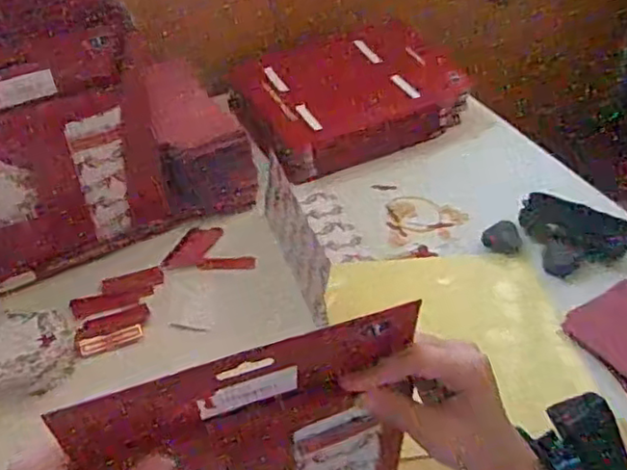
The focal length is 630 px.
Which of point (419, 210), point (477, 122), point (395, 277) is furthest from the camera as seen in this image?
point (477, 122)

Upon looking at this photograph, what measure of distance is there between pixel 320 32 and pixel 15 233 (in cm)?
45.7

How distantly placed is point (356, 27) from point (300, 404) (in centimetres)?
61.7

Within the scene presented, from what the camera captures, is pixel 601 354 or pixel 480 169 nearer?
pixel 601 354

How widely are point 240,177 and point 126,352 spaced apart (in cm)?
25.0

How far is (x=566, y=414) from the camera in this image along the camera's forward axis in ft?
1.284

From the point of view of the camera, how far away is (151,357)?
0.582 metres

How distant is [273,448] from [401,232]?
39.1 cm

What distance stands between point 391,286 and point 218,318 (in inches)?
7.02

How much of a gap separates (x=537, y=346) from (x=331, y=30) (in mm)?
475

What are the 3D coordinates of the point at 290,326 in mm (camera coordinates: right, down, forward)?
(-22, 87, 604)

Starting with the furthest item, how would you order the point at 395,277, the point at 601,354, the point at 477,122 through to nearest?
the point at 477,122 → the point at 395,277 → the point at 601,354

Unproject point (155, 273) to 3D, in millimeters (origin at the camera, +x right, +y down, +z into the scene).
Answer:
(-165, 40, 656)

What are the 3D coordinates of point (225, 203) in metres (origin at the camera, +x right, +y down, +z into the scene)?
(-0.101, -0.035, 0.729)

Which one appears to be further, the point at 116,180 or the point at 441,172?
the point at 441,172

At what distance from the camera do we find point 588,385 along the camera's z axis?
581mm

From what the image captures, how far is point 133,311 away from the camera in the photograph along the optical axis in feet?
2.019

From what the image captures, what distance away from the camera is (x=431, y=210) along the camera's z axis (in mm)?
728

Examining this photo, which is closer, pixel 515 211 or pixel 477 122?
pixel 515 211

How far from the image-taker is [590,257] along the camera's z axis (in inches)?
26.78

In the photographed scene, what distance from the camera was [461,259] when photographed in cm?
68.0

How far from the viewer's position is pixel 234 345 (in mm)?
594

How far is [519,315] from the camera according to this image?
0.642 m
